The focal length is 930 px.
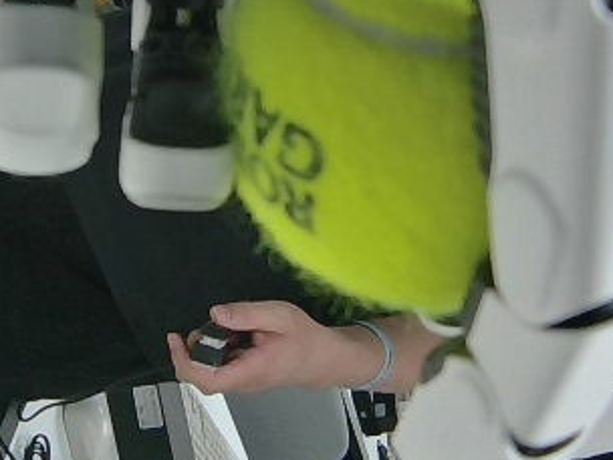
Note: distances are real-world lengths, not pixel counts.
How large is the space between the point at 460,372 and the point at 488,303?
0.013 meters

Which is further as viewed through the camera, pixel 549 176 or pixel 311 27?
pixel 311 27

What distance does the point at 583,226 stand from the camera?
0.282 feet

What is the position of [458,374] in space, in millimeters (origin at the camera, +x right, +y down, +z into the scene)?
(17, 17, 113)

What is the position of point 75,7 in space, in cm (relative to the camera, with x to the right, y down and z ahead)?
(-3.7, -3.6, 14.6)

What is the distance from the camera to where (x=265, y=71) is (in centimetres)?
11.2

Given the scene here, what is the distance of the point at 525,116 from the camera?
0.084 meters

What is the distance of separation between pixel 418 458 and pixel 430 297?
0.026 m

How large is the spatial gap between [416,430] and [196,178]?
61mm

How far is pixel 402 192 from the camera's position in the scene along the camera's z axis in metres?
0.110

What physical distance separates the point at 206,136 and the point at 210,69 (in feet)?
0.038

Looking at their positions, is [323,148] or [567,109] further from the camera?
[323,148]

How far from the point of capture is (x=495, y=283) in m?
0.102

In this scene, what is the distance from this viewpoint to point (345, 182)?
111mm

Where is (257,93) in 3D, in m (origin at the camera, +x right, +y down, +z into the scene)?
(-0.006, -0.017, 0.114)

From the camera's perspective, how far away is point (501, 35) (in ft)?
0.270

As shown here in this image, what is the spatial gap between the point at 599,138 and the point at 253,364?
737 millimetres

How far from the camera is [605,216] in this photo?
0.280 feet

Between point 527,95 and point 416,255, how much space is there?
0.111 feet

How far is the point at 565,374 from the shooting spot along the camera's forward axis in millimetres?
99

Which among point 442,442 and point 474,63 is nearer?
point 474,63
